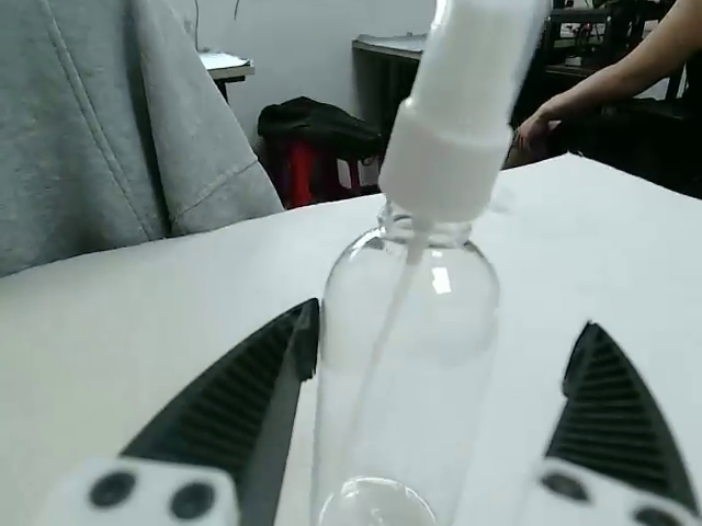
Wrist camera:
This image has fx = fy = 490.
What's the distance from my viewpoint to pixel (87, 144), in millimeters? around 311 mm
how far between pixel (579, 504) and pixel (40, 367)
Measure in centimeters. around 26 cm
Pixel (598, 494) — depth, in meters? around 0.07 m
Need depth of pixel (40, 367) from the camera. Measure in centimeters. around 25 cm
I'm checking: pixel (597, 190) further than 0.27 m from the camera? yes
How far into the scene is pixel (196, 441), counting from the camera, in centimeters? around 9 cm
